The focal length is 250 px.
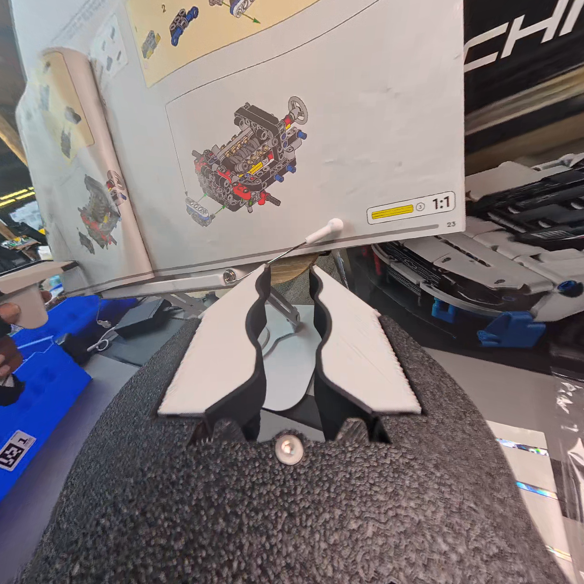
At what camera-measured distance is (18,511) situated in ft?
0.943

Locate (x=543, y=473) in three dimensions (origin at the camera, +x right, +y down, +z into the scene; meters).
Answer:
(0.163, 0.118, 0.159)

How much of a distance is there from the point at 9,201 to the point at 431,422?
299.03 inches

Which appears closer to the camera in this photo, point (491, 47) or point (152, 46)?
point (491, 47)

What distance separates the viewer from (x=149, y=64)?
0.174 metres

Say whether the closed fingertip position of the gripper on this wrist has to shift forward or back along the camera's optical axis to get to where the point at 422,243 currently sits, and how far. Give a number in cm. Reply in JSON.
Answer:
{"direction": "forward", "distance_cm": 4.3}

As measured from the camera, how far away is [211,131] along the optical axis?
170mm

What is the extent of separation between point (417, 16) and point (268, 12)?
0.083 meters

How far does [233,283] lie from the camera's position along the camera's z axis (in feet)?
0.640

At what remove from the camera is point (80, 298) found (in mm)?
565

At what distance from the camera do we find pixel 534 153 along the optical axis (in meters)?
0.131

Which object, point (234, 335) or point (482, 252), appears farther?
point (482, 252)

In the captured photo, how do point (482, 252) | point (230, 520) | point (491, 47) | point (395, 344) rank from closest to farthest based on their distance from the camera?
point (230, 520) → point (395, 344) → point (491, 47) → point (482, 252)

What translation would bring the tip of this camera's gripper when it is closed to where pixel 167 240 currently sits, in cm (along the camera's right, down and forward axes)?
(-10.9, -3.0, 6.2)

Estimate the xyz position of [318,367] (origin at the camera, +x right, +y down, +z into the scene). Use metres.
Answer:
(0.008, 0.023, 0.075)

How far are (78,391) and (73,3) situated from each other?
503 mm

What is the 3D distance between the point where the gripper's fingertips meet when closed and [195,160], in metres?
0.112

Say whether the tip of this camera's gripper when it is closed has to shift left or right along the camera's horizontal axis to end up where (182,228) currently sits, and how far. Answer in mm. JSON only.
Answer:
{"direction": "left", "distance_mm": 91}

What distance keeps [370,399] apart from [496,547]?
31mm

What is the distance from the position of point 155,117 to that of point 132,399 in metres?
0.208

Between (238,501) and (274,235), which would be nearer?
(238,501)

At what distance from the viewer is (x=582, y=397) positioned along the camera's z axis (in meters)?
0.187

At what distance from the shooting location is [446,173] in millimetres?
125

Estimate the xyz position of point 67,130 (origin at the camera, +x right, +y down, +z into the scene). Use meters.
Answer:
(-0.197, -0.142, 0.215)

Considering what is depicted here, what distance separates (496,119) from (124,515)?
210mm

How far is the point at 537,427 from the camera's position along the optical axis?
0.182m

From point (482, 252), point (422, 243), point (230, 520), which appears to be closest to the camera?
point (230, 520)
